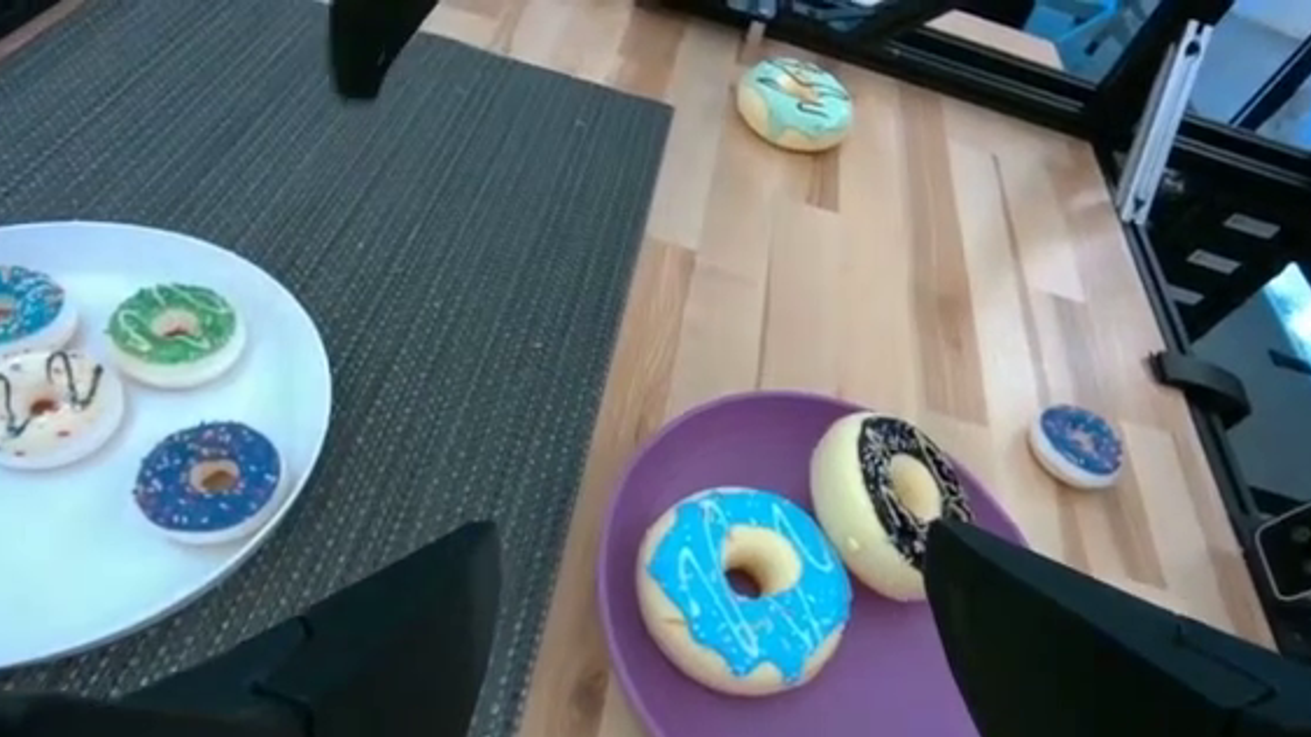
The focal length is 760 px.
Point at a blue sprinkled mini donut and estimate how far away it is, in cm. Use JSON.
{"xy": [1074, 439], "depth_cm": 39.7}
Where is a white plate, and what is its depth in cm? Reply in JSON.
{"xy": [43, 570], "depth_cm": 25.4}
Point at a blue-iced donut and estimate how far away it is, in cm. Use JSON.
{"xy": [208, 486], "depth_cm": 26.8}
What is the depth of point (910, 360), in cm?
42.7
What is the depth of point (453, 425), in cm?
33.1
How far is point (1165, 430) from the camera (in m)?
0.44
